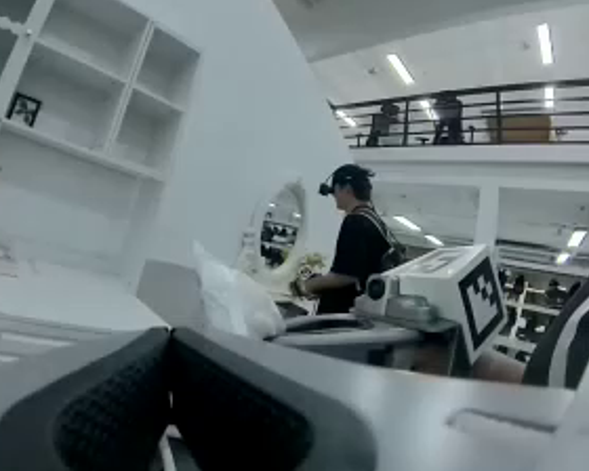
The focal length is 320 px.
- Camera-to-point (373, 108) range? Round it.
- 5.8m, roughly.
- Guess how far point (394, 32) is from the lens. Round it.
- Depth: 4.4m.
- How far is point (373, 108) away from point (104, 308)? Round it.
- Around 5.9m.
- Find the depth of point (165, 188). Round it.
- Roughly 1.3m from the viewpoint.
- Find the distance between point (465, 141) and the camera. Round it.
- About 4.9m from the camera.
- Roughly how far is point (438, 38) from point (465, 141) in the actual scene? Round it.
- That's roughly 1.7m.
